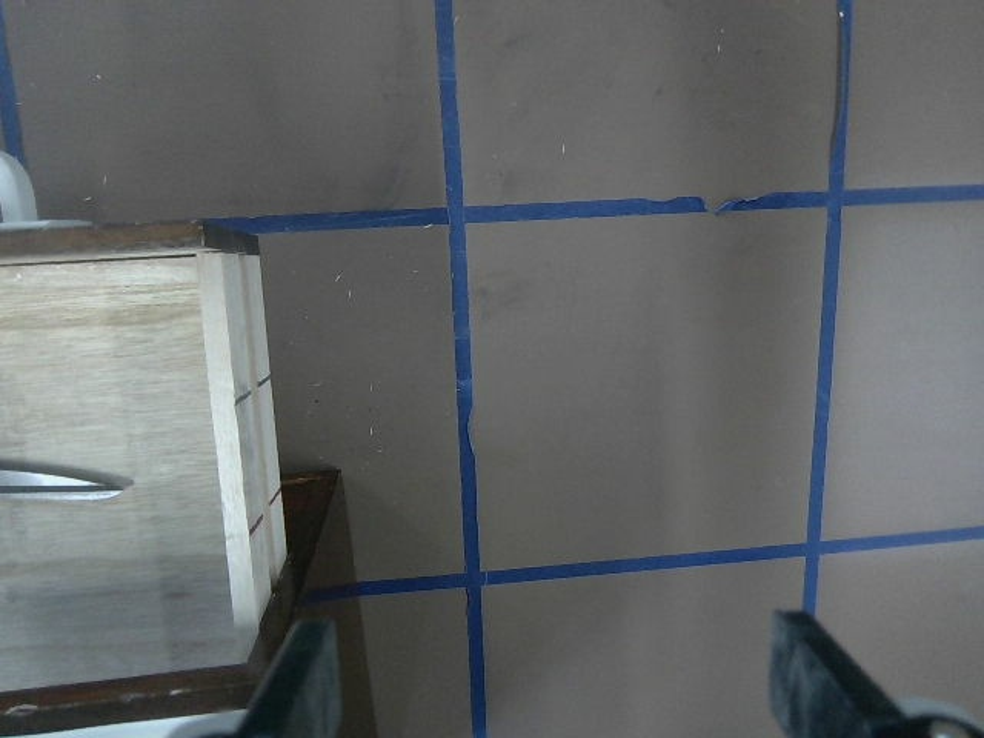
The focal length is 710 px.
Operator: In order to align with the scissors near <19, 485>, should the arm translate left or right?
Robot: Left, judging by the image.
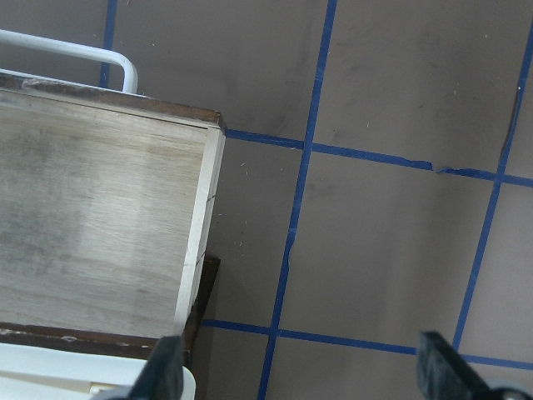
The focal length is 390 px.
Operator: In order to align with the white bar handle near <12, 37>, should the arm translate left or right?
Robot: Left, judging by the image.
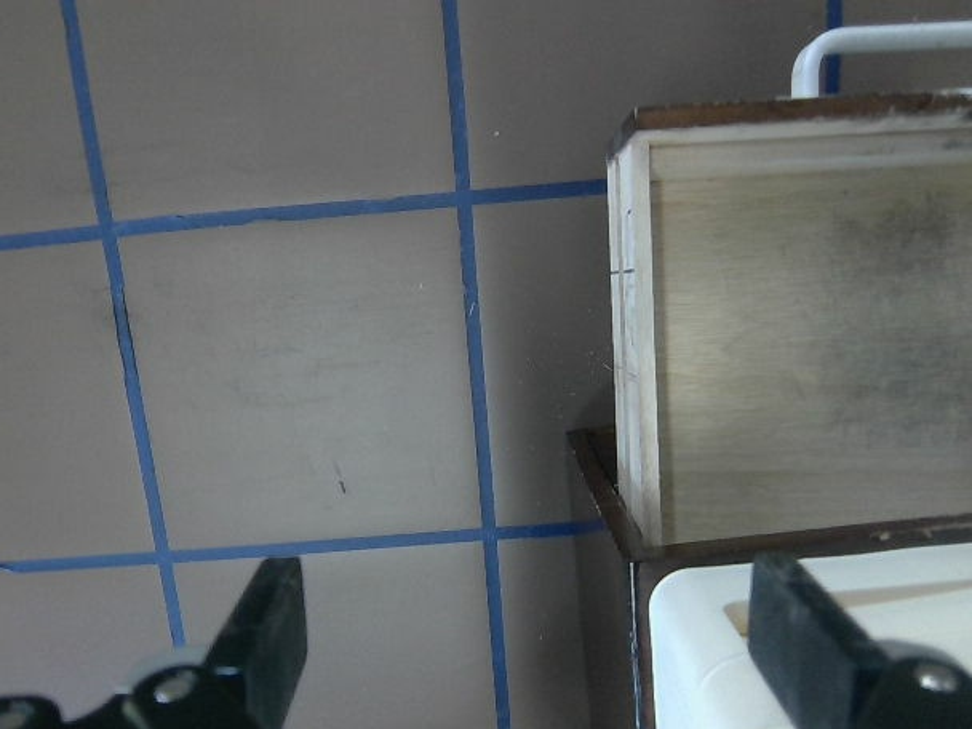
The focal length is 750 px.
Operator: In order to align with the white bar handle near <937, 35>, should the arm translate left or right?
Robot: Right, judging by the image.
